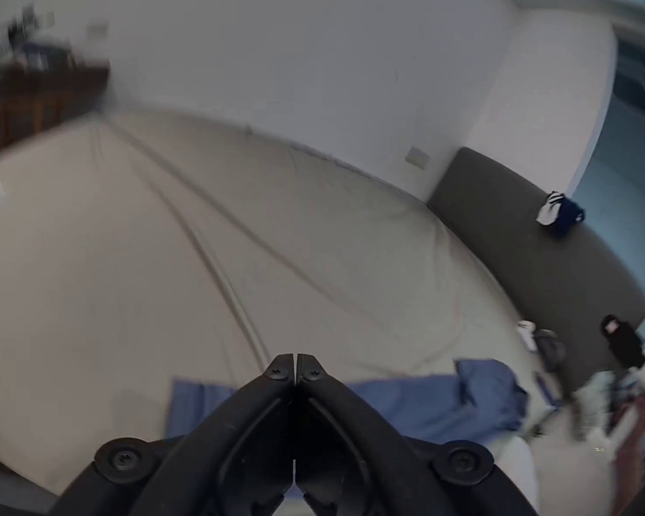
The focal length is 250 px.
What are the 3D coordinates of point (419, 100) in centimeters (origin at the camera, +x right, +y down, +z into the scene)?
(61.6, -93.9, 123.3)

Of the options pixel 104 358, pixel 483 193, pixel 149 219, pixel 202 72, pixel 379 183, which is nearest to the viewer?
pixel 104 358

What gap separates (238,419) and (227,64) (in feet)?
4.773

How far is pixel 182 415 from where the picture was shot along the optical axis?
0.621ft

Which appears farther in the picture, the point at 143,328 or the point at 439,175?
the point at 439,175

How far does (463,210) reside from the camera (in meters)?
1.342

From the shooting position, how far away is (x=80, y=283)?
21.7cm

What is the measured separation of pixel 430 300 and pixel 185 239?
23.39 inches

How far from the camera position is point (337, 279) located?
1.649ft

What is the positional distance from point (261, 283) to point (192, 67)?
1.299 meters

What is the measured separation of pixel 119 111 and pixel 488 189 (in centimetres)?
198.1

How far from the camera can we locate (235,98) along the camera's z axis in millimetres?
1082

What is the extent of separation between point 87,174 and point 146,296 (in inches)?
15.82

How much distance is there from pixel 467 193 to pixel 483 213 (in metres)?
0.199

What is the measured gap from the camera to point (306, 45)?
96.9cm

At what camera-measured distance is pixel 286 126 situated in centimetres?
123.5

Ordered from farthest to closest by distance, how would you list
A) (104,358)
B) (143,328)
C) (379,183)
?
1. (379,183)
2. (143,328)
3. (104,358)

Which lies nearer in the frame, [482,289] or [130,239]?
[130,239]

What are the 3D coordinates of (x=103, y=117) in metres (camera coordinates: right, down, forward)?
(-0.910, -0.597, 0.641)

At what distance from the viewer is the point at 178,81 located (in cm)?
94.3

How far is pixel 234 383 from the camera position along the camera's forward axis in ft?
0.809

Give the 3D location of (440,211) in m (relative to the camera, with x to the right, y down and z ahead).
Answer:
(0.795, -0.302, 1.526)

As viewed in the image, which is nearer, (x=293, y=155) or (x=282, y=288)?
(x=282, y=288)
